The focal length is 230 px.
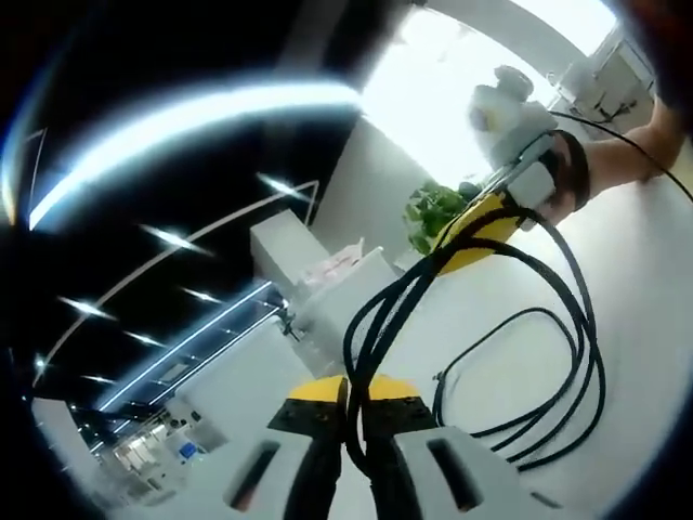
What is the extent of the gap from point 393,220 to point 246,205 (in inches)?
80.96

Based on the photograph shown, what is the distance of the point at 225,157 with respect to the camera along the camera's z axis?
2.03m

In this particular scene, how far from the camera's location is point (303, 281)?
735 millimetres

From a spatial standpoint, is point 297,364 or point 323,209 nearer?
point 297,364

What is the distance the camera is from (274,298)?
4927mm

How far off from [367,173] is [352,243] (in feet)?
4.18

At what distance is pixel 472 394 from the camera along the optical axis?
180mm

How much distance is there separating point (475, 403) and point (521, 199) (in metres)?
0.18

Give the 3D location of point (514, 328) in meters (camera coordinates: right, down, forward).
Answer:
(0.186, 0.075, 0.210)

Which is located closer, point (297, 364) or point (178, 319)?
point (297, 364)

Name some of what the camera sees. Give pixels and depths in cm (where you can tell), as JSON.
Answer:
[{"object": "potted plant", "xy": [434, 211], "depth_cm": 87.4}, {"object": "desk", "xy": [650, 282]}]

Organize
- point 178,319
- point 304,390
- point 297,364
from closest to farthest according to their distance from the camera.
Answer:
point 304,390, point 297,364, point 178,319

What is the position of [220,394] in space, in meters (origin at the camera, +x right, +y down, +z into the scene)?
(-0.380, 0.368, 0.485)

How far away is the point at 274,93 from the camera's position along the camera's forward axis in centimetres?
165.6

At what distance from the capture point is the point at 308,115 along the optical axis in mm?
2283

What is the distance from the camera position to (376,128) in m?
2.52

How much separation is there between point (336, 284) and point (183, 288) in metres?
3.67

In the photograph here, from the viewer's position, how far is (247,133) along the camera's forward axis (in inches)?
77.98
